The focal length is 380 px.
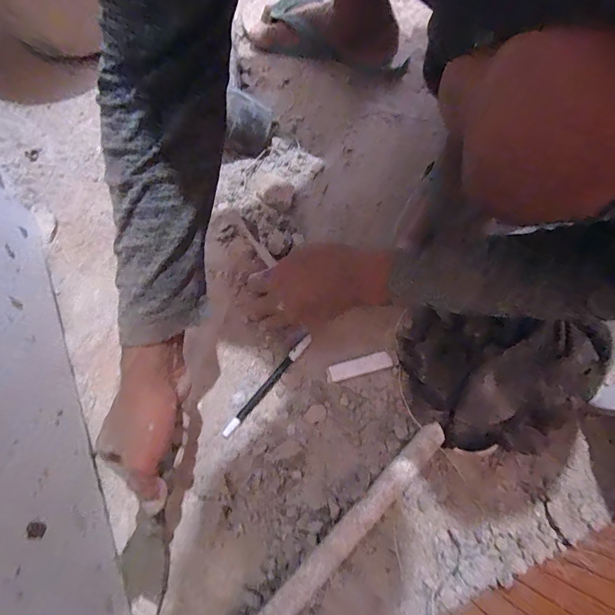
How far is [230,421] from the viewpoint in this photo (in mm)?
432

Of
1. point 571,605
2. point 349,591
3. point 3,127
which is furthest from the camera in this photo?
point 3,127

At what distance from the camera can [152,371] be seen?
30.7cm

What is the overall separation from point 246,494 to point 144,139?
0.349m

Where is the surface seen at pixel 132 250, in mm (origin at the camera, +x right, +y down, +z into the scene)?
(-133, -44, 291)

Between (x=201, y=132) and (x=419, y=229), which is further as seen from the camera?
(x=419, y=229)

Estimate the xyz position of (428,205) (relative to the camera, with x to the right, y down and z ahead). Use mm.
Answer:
(157, -132, 496)

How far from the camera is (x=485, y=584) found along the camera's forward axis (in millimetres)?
385

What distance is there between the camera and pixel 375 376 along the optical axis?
0.452 metres

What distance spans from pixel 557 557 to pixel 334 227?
1.456 feet

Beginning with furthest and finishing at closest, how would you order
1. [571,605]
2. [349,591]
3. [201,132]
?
[349,591], [571,605], [201,132]

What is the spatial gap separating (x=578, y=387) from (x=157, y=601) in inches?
18.59

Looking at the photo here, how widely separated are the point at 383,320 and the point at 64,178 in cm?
48.3

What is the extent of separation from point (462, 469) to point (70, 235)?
56.1 centimetres

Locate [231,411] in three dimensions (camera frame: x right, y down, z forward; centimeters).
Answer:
(-8.6, 11.9, 43.8)

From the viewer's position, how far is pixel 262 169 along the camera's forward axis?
538 mm

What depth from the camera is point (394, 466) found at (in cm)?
40.4

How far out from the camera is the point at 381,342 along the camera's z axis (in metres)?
0.463

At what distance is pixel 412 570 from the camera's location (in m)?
0.394

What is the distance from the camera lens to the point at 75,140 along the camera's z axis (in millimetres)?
564

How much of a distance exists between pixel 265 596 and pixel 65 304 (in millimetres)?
405

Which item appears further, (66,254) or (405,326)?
(66,254)

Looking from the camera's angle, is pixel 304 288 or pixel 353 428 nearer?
pixel 304 288
